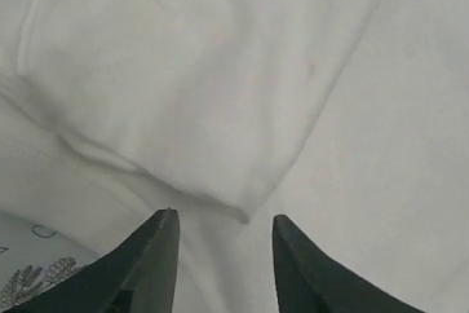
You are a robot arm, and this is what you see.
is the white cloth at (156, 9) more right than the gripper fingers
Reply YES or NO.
NO
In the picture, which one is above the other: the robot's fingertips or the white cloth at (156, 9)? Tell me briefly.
The white cloth at (156, 9) appears above the robot's fingertips in the picture.
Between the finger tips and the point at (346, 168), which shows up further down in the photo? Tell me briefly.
In the photo, the finger tips appear further down.
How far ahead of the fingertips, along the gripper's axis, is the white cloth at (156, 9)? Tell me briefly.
Close to 0.072 meters.
